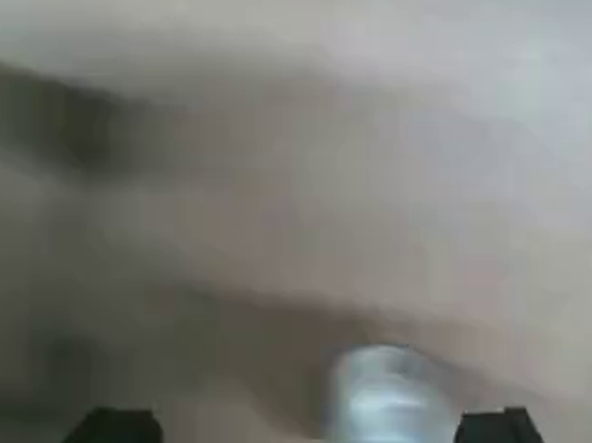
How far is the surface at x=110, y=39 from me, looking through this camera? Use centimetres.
21.1 cm.

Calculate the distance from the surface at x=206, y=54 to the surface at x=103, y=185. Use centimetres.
I'd say 5.1 cm.

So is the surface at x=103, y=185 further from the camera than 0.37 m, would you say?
No.

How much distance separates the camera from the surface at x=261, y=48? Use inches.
That's 8.2 in.

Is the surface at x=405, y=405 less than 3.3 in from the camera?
No.

